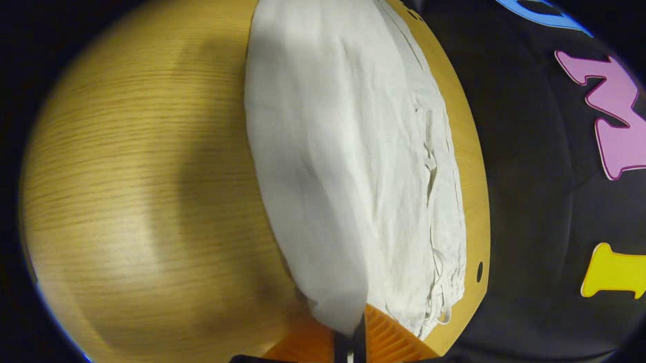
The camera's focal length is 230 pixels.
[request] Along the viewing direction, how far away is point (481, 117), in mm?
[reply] 453
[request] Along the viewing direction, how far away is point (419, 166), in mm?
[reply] 200
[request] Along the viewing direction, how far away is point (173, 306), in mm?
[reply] 70
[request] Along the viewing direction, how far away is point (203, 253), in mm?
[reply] 89
